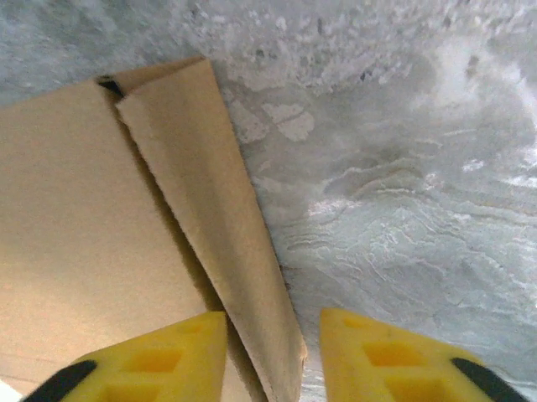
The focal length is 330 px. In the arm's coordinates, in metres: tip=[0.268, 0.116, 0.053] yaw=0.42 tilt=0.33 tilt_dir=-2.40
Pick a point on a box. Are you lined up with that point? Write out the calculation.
Box: pixel (135, 234)
Spot straight below the gripper: (305, 238)
Gap right in the picture ≈ -0.037 m
Gap up in the picture ≈ 0.027 m
Picture right, in the arm's axes = (cos(yaw), sin(yaw)) = (cos(0.42), sin(0.42)) = (0.913, 0.408)
Picture up, in the arm's axes = (-sin(yaw), cos(yaw)) = (-0.408, 0.913)
Move = gap right × picture right + gap up × picture up = -0.037 × (0.913, 0.408) + 0.027 × (-0.408, 0.913) = (-0.045, 0.010) m
New position = tip + move = (0.268, 0.116) + (-0.045, 0.010) = (0.223, 0.126) m
Length of the move = √((-0.045)² + 0.010²) = 0.046 m
Lined up (within 0.02 m)? 0.046 ≥ 0.02, so no
